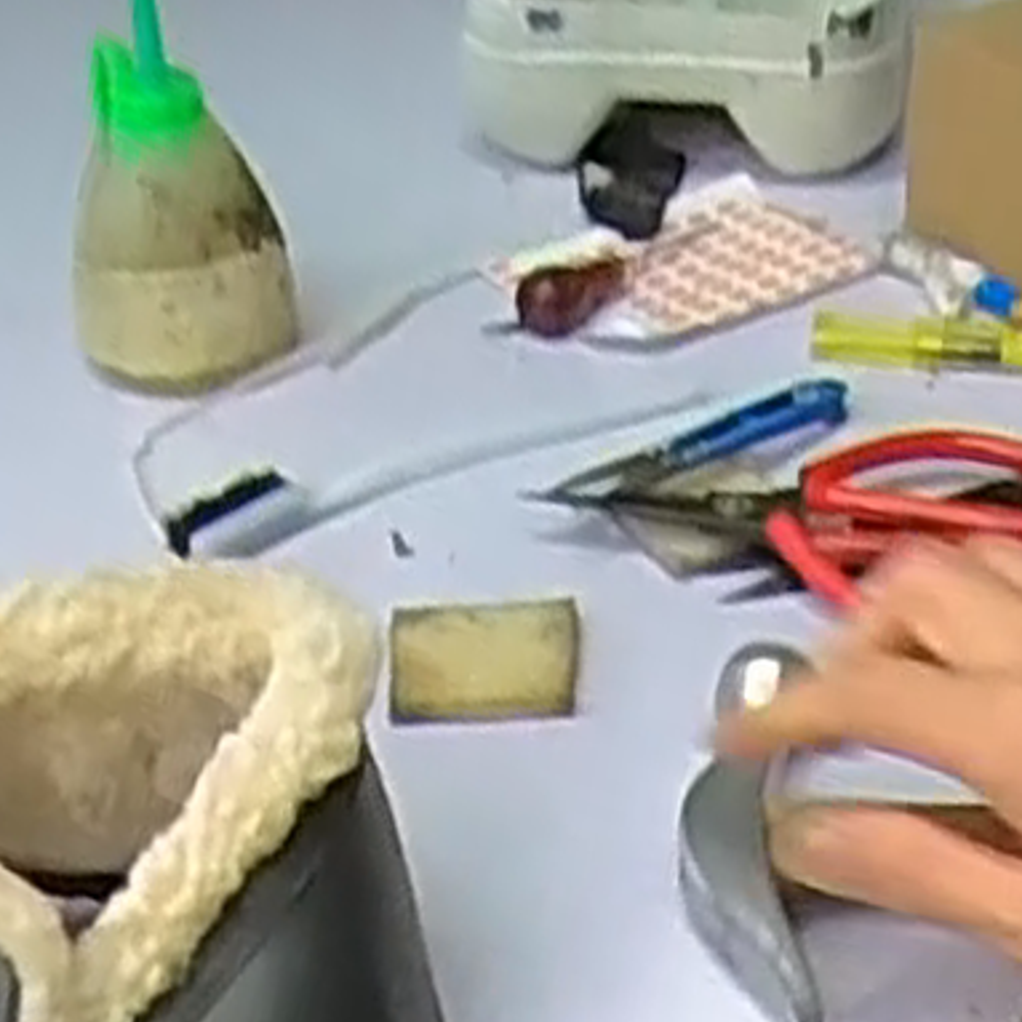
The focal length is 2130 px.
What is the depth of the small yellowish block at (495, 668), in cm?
55.4
